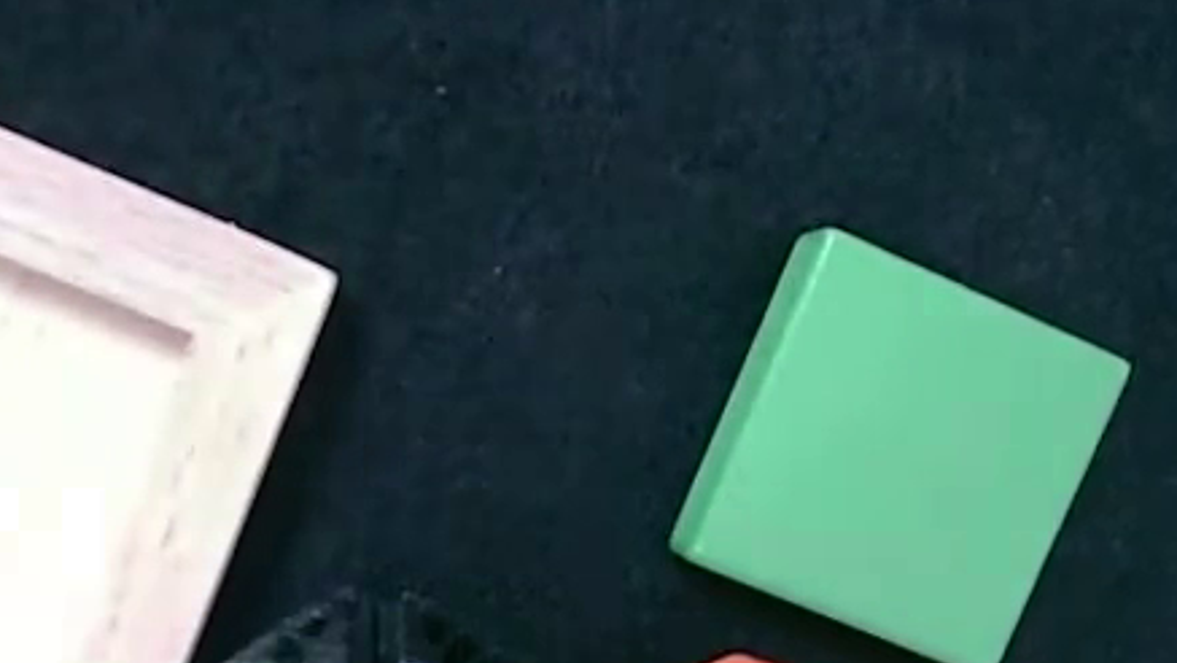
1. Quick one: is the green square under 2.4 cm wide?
No
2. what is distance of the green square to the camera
I'd say 12.3 cm.
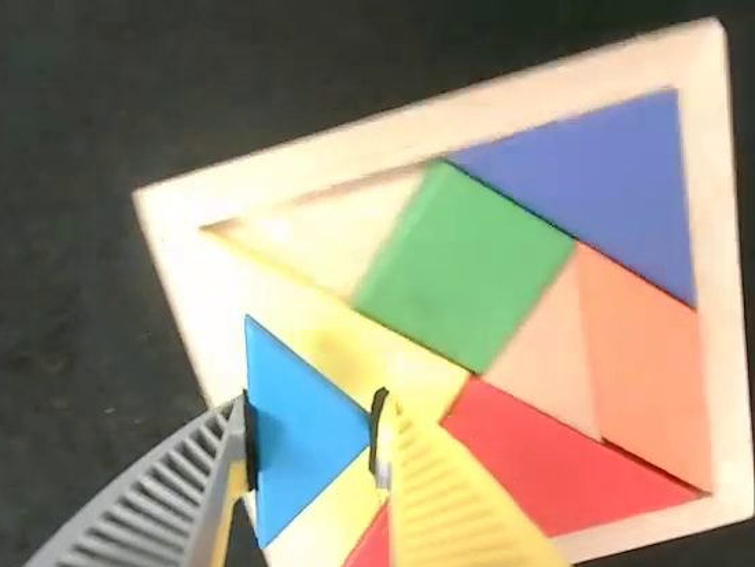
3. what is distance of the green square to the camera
I'd say 13.6 cm.
